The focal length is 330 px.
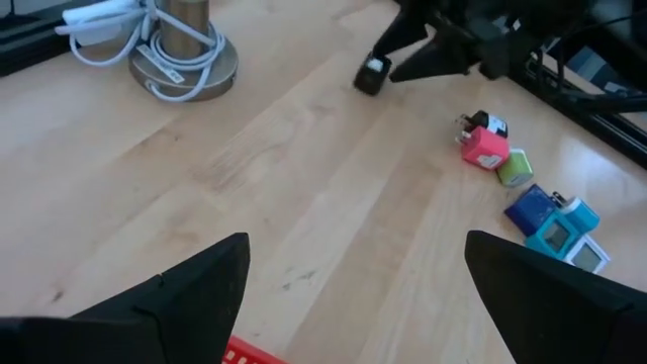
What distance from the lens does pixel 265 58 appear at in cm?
36.8

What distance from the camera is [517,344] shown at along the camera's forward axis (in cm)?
8.2

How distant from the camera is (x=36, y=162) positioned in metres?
0.232

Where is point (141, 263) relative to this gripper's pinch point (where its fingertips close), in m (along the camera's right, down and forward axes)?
(-0.136, 0.034, 0.111)

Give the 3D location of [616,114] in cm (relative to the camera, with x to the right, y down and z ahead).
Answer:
(48.3, -11.7, 53.9)

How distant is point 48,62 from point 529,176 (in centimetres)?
48.9

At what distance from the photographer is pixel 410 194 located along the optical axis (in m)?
0.331

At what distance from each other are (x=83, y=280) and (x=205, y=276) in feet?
0.599

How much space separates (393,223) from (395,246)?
0.072 feet

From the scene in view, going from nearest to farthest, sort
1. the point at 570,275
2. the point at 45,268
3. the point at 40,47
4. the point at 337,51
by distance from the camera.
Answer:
the point at 570,275, the point at 45,268, the point at 40,47, the point at 337,51

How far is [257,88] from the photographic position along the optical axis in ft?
1.114

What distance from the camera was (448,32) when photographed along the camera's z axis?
0.308 metres

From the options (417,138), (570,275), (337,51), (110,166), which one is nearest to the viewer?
(570,275)

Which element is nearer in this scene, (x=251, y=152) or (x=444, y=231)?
(x=251, y=152)

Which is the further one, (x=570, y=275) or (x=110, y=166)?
(x=110, y=166)

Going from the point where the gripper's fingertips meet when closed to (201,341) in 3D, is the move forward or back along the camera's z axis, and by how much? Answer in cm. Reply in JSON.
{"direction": "back", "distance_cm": 3.4}

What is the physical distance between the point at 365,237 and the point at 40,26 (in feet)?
1.076

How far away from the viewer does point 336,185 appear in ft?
1.005

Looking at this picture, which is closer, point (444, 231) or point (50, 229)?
point (50, 229)

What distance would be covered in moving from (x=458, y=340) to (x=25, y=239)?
318 mm

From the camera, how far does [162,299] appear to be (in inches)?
2.49

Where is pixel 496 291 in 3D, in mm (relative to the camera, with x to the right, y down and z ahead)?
(47, 29, 90)

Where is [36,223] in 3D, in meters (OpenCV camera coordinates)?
(-0.190, 0.025, 0.212)

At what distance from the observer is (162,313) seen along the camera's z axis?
6.1 cm

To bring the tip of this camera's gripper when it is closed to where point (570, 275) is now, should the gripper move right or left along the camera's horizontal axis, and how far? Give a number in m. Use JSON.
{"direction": "right", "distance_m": 0.044}

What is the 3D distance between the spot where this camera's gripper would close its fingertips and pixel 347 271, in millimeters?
163

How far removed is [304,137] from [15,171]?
22.2 cm
